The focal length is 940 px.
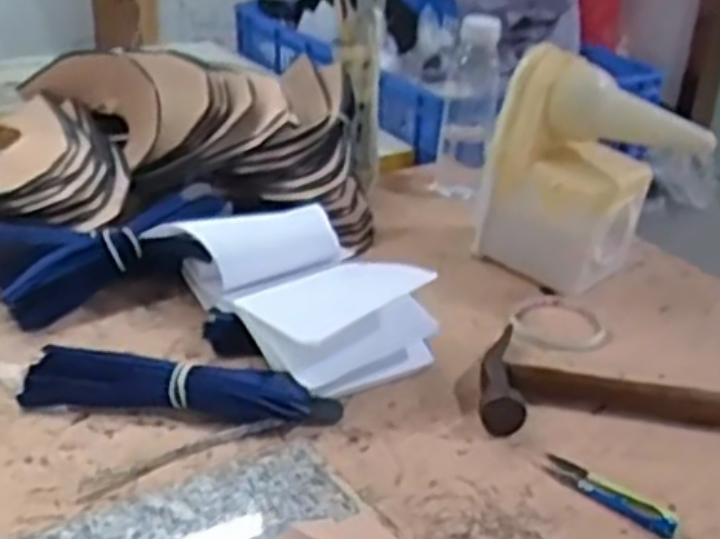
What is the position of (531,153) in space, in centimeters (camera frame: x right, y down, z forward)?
(15.5, -10.5, 85.1)

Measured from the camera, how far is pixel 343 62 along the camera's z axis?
3.383ft

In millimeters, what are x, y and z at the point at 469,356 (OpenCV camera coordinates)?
(91, 73, 787)

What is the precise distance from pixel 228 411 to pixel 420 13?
1187mm

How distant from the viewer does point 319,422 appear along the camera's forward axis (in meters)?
0.682

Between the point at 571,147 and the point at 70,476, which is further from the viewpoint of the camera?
the point at 571,147

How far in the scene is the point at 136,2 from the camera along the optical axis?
228.4 centimetres

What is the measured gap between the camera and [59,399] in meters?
0.680

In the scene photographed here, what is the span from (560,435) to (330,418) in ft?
0.555

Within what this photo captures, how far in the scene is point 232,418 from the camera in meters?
0.670

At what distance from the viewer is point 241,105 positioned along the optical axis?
0.923 m

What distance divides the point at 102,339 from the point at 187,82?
29.4cm

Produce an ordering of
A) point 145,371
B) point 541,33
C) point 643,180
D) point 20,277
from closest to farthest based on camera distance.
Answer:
1. point 145,371
2. point 20,277
3. point 643,180
4. point 541,33

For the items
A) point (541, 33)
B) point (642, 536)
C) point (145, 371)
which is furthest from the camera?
point (541, 33)

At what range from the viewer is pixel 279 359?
28.27 inches

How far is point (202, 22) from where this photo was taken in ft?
7.547

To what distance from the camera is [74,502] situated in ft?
1.956

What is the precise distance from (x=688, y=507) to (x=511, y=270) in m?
0.333

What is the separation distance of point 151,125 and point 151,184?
6.2cm

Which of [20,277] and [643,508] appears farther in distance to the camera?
[20,277]

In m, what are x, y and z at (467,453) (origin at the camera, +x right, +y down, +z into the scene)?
(0.076, 0.131, 0.669)

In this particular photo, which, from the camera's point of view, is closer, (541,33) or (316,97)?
(316,97)

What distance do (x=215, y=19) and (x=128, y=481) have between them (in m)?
1.856
